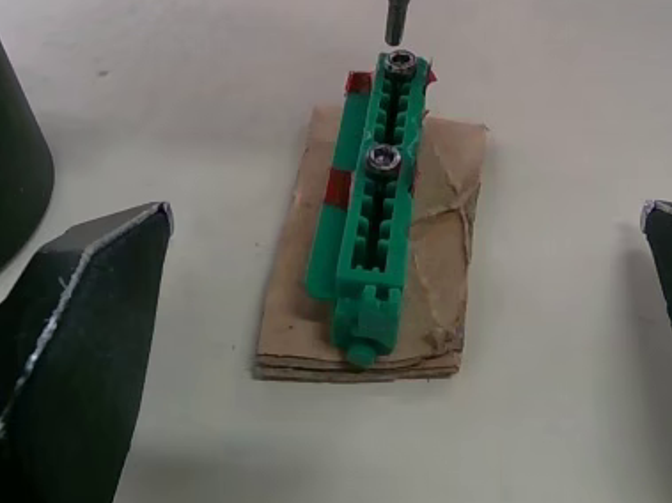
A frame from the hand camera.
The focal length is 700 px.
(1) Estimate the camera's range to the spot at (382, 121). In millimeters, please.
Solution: 99 mm.
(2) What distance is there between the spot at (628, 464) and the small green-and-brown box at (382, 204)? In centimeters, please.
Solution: 4.5 cm.
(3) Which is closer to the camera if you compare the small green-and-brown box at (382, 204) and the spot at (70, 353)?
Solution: The spot at (70, 353).
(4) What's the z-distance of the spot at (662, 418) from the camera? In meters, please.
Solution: 0.092 m.
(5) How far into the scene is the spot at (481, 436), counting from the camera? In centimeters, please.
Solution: 9.0 cm.
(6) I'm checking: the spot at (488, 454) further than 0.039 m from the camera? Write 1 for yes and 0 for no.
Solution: 1
